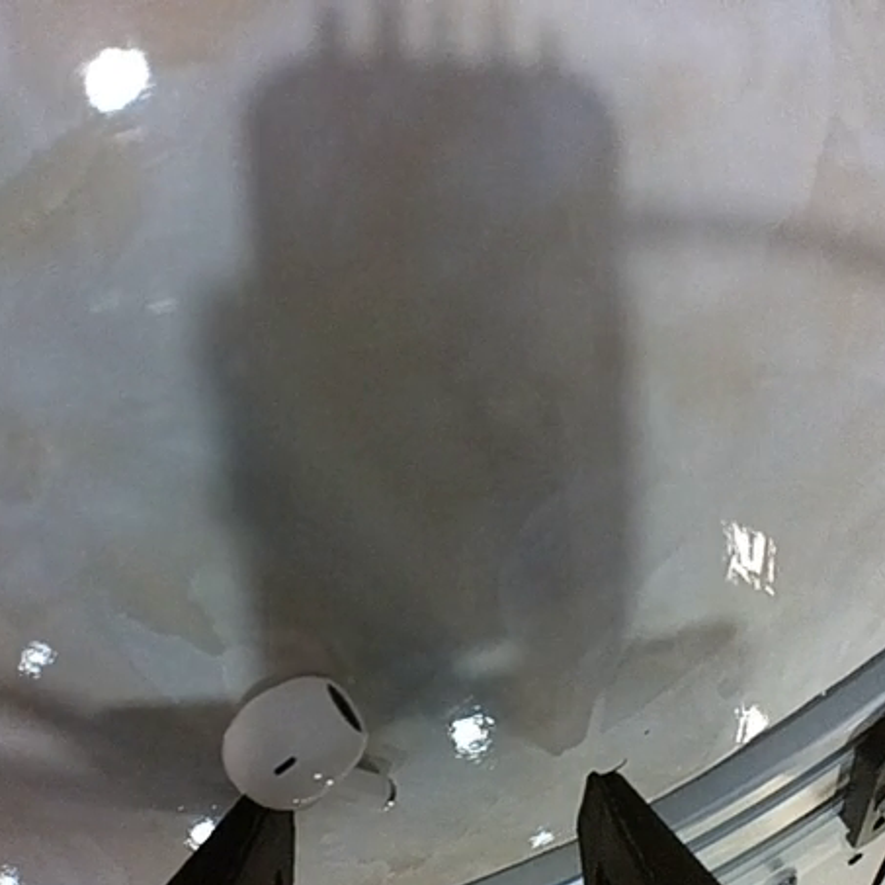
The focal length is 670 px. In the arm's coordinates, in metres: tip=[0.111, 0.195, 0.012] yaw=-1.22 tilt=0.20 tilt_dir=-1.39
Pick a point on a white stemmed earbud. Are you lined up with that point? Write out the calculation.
White stemmed earbud: at (294, 743)
Spot straight below the gripper: (428, 781)
Offset right in the picture ≈ -0.018 m
Offset up in the picture ≈ 0.021 m
Picture right, in the arm's axes = (cos(yaw), sin(yaw)) = (cos(-1.22), sin(-1.22)) = (0.344, -0.939)
Picture up, in the arm's axes = (-sin(yaw), cos(yaw)) = (0.939, 0.344)
Move = offset right · picture right + offset up · picture up = -0.018 · (0.344, -0.939) + 0.021 · (0.939, 0.344) = (0.014, 0.024) m
Target = tip + move = (0.111, 0.195) + (0.014, 0.024) = (0.125, 0.219) m
Length of the move = √(0.014² + 0.024²) = 0.028 m
Lined up (within 0.02 m)? 0.028 ≥ 0.02, so no
